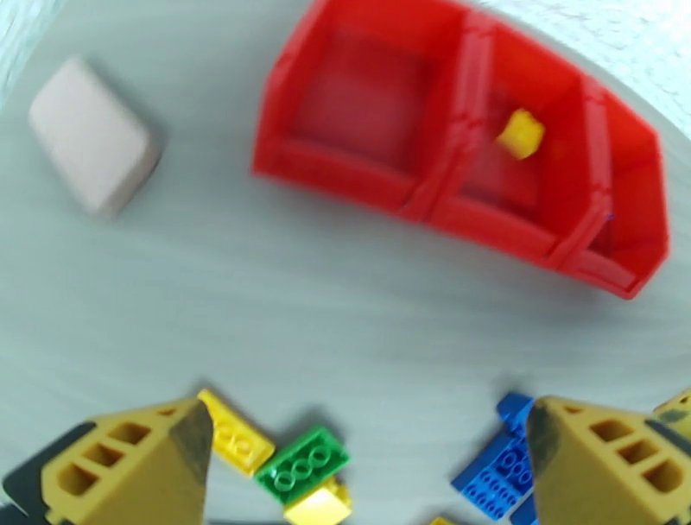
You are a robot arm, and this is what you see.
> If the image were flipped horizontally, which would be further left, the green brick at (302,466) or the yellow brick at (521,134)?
the yellow brick
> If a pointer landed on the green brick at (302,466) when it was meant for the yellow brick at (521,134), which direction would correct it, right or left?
right
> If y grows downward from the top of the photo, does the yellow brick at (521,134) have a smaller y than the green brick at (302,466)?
yes
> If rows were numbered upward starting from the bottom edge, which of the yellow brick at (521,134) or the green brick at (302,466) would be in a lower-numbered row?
the green brick
